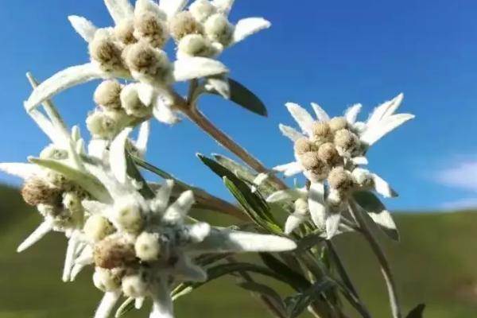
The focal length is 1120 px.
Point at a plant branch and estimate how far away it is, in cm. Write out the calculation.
Location: (222, 138)
Endpoints: (174, 96), (285, 188)
Span in pixels = √((285 - 174)² + (188 - 96)²) = 144 px
Real span ≈ 4.2 cm
Depth = focal length · real span / span in pixels = 1120 · 4.2 / 144 = 32.7 cm
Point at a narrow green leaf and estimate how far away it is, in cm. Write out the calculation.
Location: (224, 272)
Endpoints: (172, 291), (282, 275)
Span in pixels = √((282 - 172)² + (291 - 275)²) = 111 px
Real span ≈ 3.3 cm
Depth = focal length · real span / span in pixels = 1120 · 3.3 / 111 = 33.3 cm
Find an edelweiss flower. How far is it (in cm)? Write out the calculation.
Location: (335, 160)
Endpoints: (287, 228), (400, 95)
Span in pixels = √((400 - 287)² + (228 - 95)²) = 175 px
Real span ≈ 5.3 cm
Depth = focal length · real span / span in pixels = 1120 · 5.3 / 175 = 33.9 cm
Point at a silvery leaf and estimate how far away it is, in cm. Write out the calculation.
Location: (242, 242)
Endpoints: (191, 246), (296, 244)
Span in pixels = √((296 - 191)² + (246 - 244)²) = 105 px
Real span ≈ 2.7 cm
Depth = focal length · real span / span in pixels = 1120 · 2.7 / 105 = 28.8 cm
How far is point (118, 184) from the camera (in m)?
0.29
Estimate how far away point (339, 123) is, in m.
0.34
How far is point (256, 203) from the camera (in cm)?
35.1
